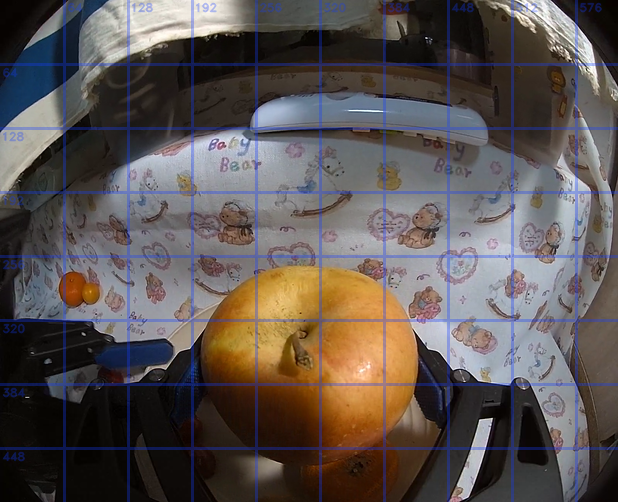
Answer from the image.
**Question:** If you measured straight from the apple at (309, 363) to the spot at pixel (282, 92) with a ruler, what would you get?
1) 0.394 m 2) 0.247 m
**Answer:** 2

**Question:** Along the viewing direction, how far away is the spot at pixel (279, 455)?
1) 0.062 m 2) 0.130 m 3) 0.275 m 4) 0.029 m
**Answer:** 1

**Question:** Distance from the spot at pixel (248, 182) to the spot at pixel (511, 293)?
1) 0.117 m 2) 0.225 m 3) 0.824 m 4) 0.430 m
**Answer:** 2

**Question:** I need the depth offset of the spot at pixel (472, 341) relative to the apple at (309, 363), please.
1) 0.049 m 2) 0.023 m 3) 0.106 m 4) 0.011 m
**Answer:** 3

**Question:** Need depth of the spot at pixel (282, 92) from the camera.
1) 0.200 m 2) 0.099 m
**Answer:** 1

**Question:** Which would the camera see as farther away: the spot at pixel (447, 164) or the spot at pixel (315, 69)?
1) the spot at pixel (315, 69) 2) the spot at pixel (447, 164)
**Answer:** 1

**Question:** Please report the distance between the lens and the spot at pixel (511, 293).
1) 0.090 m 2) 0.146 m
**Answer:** 2

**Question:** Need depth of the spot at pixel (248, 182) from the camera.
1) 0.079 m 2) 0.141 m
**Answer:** 2

